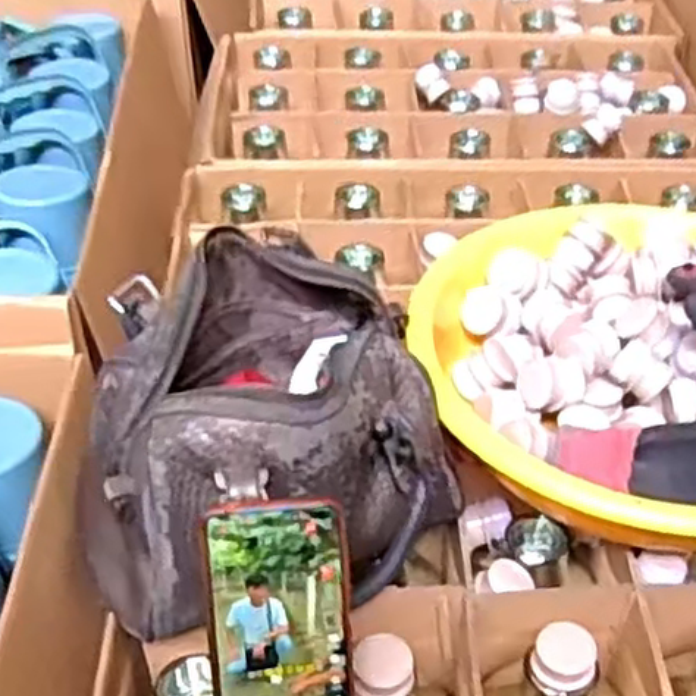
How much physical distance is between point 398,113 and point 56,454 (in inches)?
26.45

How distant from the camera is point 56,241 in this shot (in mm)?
976

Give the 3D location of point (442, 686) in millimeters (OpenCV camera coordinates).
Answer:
(67, 240, 700)

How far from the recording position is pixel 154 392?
2.041 ft

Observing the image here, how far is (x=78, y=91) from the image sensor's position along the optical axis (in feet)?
3.801

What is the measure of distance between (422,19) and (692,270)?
81.7 cm

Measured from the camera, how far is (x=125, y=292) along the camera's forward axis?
688mm

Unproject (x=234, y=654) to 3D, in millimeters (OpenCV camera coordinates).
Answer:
(-63, 168, 551)

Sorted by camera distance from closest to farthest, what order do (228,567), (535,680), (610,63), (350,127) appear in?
(228,567) < (535,680) < (350,127) < (610,63)

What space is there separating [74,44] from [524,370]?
0.748 metres

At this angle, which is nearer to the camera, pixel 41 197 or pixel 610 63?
pixel 41 197

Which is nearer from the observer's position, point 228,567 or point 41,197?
point 228,567

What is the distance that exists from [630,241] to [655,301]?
90 millimetres

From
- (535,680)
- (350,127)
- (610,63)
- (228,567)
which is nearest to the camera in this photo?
(228,567)

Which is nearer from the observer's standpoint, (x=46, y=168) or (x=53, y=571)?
(x=53, y=571)

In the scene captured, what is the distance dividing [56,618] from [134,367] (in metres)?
0.163

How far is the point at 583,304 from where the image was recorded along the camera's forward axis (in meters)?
0.830

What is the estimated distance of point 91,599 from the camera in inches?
26.33

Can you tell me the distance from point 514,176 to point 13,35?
592mm

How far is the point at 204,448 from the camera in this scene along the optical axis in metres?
0.575

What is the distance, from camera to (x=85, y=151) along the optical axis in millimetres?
1085

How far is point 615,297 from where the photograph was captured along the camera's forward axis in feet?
2.653

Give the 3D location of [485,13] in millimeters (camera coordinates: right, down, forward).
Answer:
(196, -465, 1503)
